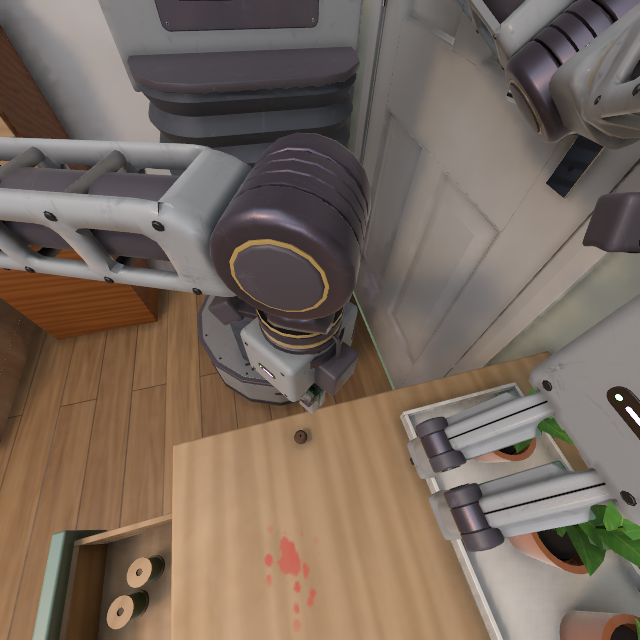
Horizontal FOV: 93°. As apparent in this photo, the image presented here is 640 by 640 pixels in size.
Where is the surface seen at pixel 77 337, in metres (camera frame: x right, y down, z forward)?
(-1.079, 0.078, 1.336)

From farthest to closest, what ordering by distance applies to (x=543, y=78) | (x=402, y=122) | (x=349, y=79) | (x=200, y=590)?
(x=402, y=122), (x=349, y=79), (x=200, y=590), (x=543, y=78)

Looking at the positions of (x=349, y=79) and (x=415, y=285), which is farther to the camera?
(x=415, y=285)

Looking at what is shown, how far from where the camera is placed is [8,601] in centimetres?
84.9

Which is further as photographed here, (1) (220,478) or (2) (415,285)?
(2) (415,285)

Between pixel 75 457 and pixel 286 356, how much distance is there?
1282 millimetres

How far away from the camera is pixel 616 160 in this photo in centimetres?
36.9

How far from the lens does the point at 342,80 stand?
1.325 ft

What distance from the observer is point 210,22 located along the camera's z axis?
399mm

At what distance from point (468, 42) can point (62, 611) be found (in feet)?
3.397

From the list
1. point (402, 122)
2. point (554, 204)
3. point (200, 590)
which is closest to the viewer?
point (200, 590)

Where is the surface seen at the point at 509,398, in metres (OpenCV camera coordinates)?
(0.083, 0.035, 0.132)

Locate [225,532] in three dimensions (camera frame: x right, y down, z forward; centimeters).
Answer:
(-10.9, 24.5, 34.6)

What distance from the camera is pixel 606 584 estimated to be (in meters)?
0.327

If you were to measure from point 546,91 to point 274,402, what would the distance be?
104.7cm

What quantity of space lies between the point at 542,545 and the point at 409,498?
132 mm

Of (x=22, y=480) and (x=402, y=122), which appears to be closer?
(x=402, y=122)

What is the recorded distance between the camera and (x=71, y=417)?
114.0 centimetres

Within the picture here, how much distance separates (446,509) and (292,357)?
0.405 feet

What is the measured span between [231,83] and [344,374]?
0.380m

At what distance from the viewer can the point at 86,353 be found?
1.293 meters

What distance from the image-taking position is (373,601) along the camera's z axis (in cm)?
31.7

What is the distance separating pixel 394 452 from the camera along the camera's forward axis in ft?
1.316
